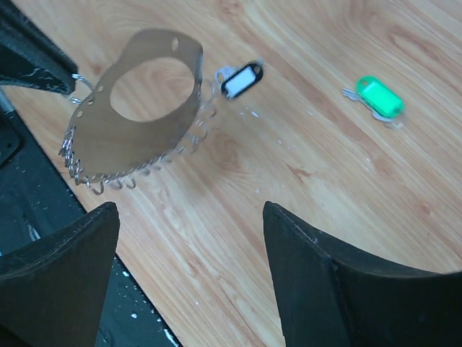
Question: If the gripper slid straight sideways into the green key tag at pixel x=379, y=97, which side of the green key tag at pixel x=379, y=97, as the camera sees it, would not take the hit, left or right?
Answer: Right

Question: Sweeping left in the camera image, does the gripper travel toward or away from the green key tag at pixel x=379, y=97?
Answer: Away from

